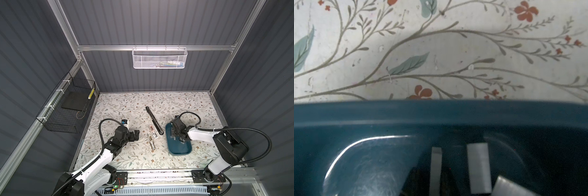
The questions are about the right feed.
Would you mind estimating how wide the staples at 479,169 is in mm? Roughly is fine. 13
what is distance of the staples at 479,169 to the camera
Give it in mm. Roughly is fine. 91
